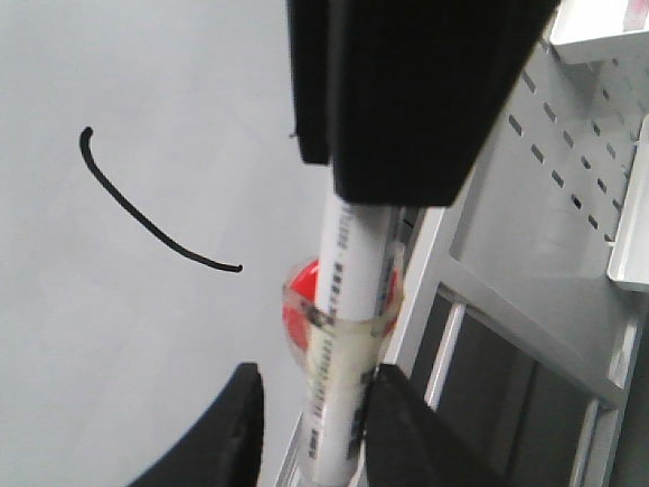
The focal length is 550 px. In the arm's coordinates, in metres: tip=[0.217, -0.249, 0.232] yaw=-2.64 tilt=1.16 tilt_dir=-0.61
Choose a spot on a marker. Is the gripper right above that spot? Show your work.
Marker: pixel (344, 291)
Where the gripper would land: (317, 404)
Offset right in the picture ≈ 0.021 m
Offset up in the picture ≈ 0.014 m
Picture right, in the arm's axes = (cos(yaw), sin(yaw)) = (cos(-2.64), sin(-2.64)) = (-0.877, -0.481)
Picture up, in the arm's axes = (-sin(yaw), cos(yaw)) = (0.481, -0.877)
Move = offset right * picture right + offset up * picture up = 0.021 * (-0.877, -0.481) + 0.014 * (0.481, -0.877) = (-0.012, -0.022) m
New position = tip + move = (0.217, -0.249) + (-0.012, -0.022) = (0.205, -0.271) m
Length of the move = sqrt((-0.012)^2 + (-0.022)^2) = 0.025 m
Lined up (within 0.02 m)? 0.025 >= 0.02, so no
